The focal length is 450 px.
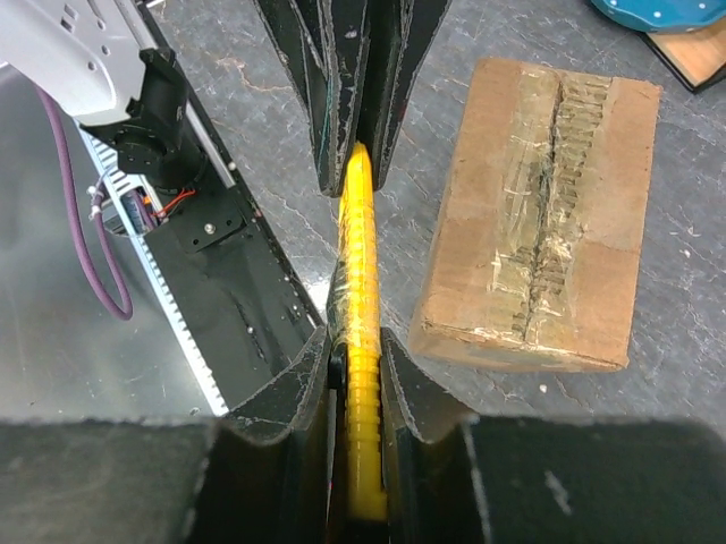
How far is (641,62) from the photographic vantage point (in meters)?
0.499

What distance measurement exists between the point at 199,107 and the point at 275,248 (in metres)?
0.202

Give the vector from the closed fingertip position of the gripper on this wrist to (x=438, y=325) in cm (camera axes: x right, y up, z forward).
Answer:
(4.2, -0.6, 7.8)

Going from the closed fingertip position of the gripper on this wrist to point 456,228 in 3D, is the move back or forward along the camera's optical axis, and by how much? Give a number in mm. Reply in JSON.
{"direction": "forward", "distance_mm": 89}

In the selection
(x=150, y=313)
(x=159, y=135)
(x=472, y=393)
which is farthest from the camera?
(x=150, y=313)

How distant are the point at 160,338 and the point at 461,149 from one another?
0.360 meters

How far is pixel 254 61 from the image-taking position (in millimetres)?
531

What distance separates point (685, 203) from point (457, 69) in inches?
11.18

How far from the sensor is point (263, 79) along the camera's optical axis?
0.524 meters

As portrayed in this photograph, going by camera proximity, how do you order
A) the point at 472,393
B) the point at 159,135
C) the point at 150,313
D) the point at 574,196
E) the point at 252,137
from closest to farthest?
1. the point at 574,196
2. the point at 159,135
3. the point at 472,393
4. the point at 150,313
5. the point at 252,137

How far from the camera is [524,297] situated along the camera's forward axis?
227 millimetres

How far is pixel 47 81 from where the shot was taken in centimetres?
31.2

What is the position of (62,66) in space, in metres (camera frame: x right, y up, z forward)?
(-0.204, 0.141, 0.300)

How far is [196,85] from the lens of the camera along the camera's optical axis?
1.733ft

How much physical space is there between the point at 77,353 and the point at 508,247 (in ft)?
1.454

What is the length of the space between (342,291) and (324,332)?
19 millimetres

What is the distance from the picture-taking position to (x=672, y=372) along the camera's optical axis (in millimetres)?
418

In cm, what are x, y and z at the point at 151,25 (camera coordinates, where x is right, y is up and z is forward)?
(-26.4, 31.3, 55.4)

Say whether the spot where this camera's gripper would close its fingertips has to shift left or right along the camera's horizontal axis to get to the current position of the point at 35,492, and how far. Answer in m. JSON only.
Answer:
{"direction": "left", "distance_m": 0.021}

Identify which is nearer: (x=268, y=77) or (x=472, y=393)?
(x=472, y=393)

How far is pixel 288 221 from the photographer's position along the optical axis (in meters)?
0.478

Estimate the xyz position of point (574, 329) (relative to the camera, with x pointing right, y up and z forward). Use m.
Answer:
(0.108, -0.028, 0.222)

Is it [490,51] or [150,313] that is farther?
[490,51]

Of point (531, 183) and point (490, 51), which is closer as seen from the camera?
point (531, 183)

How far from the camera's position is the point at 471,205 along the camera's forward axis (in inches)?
9.49

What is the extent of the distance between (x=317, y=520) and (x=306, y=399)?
2.1cm

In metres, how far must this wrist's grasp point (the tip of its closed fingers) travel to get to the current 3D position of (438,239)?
0.110
